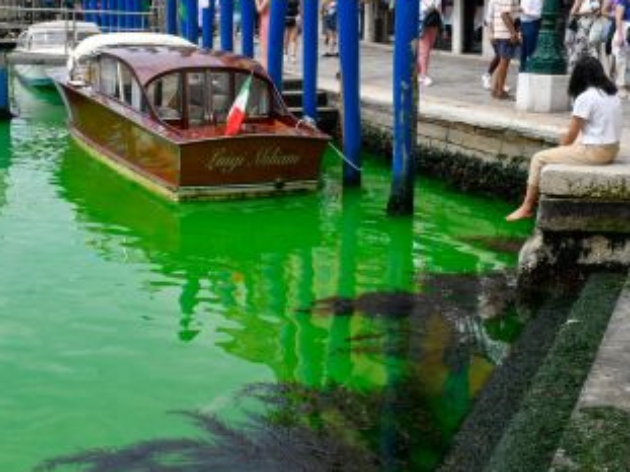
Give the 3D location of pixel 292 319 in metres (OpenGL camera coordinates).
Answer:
(-0.16, -0.59, -7.56)

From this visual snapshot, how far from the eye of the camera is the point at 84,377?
20.9 feet

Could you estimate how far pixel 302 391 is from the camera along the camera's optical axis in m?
6.08

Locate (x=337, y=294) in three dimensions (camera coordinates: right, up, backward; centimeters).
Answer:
(17, -45, -813)

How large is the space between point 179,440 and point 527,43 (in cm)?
906

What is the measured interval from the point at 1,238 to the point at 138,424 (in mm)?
4702

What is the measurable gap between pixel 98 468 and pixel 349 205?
6.21 m

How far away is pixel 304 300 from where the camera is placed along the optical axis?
8.00 metres

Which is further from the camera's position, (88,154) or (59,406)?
(88,154)

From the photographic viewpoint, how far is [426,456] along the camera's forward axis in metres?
5.16

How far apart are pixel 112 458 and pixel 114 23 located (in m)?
25.7

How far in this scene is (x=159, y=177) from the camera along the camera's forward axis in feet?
37.1

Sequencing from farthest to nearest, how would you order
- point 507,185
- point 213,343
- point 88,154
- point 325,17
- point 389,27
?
1. point 389,27
2. point 325,17
3. point 88,154
4. point 507,185
5. point 213,343

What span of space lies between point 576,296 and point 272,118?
5499 millimetres

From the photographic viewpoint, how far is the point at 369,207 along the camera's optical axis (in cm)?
1098

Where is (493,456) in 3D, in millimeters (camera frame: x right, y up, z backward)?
(735, -910, -4434)

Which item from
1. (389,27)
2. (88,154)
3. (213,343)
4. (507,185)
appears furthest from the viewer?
(389,27)

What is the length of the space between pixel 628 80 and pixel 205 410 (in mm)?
8714

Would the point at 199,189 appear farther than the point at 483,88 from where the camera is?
No

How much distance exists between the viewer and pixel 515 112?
11.1 meters

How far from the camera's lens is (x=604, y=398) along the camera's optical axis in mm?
4347

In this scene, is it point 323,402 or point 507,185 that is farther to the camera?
point 507,185

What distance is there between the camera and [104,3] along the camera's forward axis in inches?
1247
